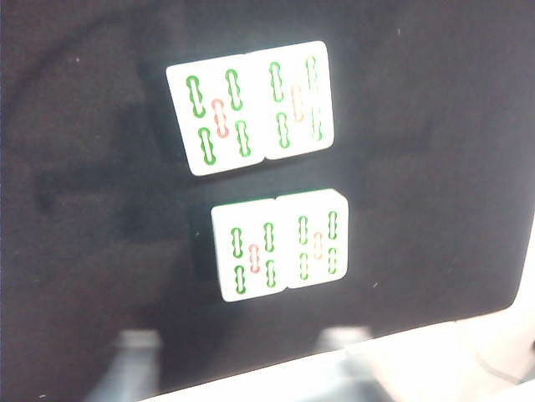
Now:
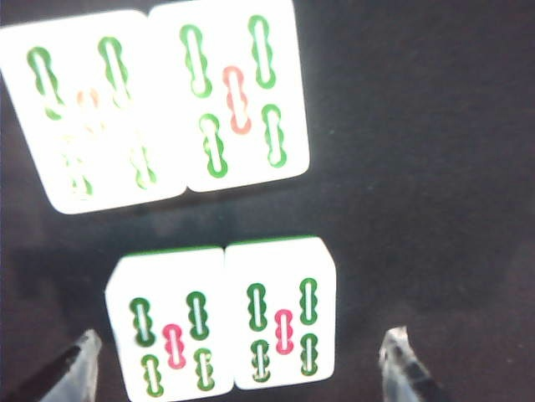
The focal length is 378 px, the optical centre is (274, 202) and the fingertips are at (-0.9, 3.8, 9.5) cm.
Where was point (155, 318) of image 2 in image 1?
[243, 240]
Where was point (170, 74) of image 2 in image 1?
[262, 90]
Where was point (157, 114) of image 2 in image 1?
[254, 112]
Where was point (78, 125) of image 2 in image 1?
[211, 120]
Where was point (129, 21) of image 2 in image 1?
[242, 60]
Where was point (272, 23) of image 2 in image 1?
[317, 60]
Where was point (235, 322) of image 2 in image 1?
[290, 240]
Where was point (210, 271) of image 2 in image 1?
[275, 209]
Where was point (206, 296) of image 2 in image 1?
[273, 225]
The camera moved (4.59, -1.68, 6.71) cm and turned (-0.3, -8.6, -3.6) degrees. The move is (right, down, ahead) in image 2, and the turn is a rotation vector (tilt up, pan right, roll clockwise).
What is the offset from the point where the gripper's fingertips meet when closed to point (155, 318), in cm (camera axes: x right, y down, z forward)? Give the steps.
Same point in image 1: (243, 240)
Lens distortion: small
With the camera's turn undone = (243, 240) rotated by (0.3, 8.6, 3.6) degrees = (298, 238)
Shift in x = 298 − 155 = 143 px
Pixels from centre = 298 − 274 = 24 px
Depth = (focal length × move right − pixels from centre × move ahead) / shift = (378 × 4.59 − 24 × 6.71) / 143 = (1735.02 − 161.04) / 143 = 1573.98 / 143 = 11.0 cm
Right of the camera = (x − centre x) × depth / focal length = (155 − 274) × 11.0 / 378 = -3.5 cm
Down from the camera = (y − centre y) × depth / focal length = (318 − 202) × 11.0 / 378 = 3.4 cm
Offset = (right, down, depth) − fingertips = (-3.5, 3.4, 11.0) − (-0.9, 3.8, 9.5) = (-2.6, -0.4, 1.5) cm
Between the fingers? no
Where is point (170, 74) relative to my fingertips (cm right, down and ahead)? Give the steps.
Same point in image 1: (262, 90)
Lens distortion: small
With the camera's turn undone = (262, 90) rotated by (0.3, 8.6, 3.6) degrees = (326, 88)
Shift in x = 326 − 170 = 156 px
Pixels from centre = 326 − 274 = 52 px
Depth = (focal length × move right − pixels from centre × move ahead) / shift = (378 × 4.59 − 52 × 6.71) / 156 = (1735.02 − 348.92) / 156 = 1386.1 / 156 = 8.9 cm
Right of the camera = (x − centre x) × depth / focal length = (170 − 274) × 8.9 / 378 = -2.4 cm
Down from the camera = (y − centre y) × depth / focal length = (74 − 202) × 8.9 / 378 = -3.0 cm
Offset = (right, down, depth) − fingertips = (-2.4, -3.0, 8.9) − (-0.9, 3.8, 9.5) = (-1.5, -6.8, -0.6) cm
Between the fingers? no
